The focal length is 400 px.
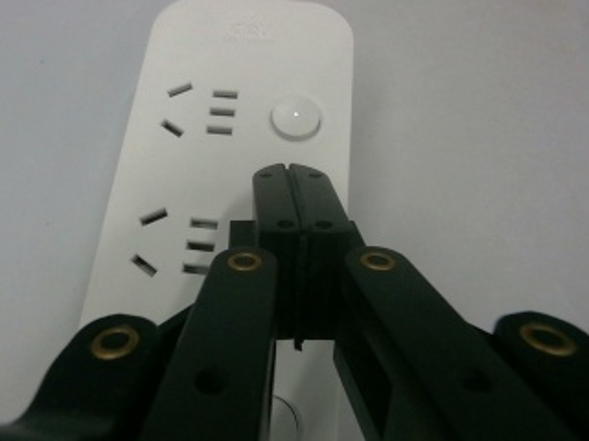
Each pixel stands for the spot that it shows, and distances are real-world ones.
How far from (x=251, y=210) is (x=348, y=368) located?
0.051 meters

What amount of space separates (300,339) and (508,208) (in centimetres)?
10.4

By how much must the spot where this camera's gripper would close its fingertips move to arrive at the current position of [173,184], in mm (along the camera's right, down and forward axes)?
(-31, -6, 7)

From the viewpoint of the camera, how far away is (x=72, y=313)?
130 mm

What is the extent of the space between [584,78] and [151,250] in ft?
0.590

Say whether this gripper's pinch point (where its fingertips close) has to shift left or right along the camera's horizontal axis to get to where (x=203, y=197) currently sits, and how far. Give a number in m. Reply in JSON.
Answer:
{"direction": "left", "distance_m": 0.022}

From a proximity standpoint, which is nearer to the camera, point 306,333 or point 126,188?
point 306,333

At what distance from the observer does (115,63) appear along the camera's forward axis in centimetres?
16.3

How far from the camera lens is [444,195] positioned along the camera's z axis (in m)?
0.150

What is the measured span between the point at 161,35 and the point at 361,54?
83 millimetres

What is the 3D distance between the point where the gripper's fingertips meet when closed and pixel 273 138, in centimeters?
2.4

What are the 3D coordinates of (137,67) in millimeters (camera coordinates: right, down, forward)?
(-67, -65, 163)

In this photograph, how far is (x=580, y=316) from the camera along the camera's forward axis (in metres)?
0.139

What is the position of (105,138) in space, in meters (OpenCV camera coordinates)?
(-0.074, -0.032, 0.151)

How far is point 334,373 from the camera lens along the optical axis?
0.100 metres

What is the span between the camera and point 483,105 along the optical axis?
0.537ft

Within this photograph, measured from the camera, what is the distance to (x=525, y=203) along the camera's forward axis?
0.496ft

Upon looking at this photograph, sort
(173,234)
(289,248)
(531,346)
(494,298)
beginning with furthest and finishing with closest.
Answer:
(494,298), (173,234), (289,248), (531,346)

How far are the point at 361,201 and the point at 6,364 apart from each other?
0.438 ft

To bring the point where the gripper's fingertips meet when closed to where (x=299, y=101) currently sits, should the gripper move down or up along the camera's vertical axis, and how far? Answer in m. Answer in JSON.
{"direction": "up", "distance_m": 0.032}

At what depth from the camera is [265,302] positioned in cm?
6.5

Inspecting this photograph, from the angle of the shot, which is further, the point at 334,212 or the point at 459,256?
the point at 459,256

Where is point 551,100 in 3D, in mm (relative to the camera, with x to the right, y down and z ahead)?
(101, -48, 166)

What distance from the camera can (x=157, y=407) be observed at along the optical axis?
0.047m

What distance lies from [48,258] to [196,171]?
0.222 ft

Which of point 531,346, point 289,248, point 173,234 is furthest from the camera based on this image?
point 173,234

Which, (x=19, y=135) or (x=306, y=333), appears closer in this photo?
(x=306, y=333)
